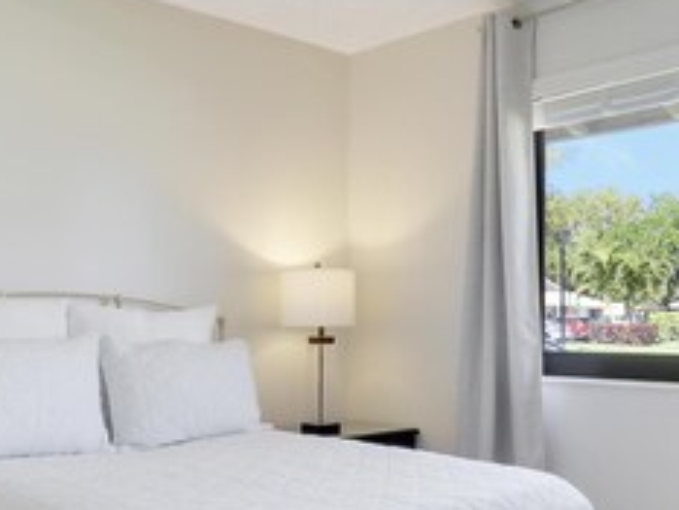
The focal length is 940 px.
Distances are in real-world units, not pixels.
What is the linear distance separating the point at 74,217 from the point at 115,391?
0.82 metres

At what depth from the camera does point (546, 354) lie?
147 inches

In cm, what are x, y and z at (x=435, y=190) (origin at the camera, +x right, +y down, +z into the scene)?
(42, -27, 408)

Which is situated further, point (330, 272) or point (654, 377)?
point (330, 272)

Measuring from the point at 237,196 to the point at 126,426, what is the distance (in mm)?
1361

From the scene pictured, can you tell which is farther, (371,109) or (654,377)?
(371,109)

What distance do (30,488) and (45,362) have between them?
0.62 m

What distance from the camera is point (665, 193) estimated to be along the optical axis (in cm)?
349

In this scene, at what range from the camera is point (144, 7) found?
3827 mm

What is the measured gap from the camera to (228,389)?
3235 millimetres

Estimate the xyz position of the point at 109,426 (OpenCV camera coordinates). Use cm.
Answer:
(-75, 57, 308)

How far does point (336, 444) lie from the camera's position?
2957 millimetres

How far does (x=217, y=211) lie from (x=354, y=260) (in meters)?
0.77

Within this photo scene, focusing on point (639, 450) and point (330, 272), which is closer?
point (639, 450)

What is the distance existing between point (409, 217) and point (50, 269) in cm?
156

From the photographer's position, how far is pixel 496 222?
12.2 feet

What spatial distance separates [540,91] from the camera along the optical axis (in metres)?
3.72

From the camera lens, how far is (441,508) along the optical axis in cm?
212

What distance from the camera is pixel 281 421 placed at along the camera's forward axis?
4223 mm

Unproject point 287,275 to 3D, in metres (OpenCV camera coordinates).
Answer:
(-0.22, 0.09, 4.07)

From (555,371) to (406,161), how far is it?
1.17 meters
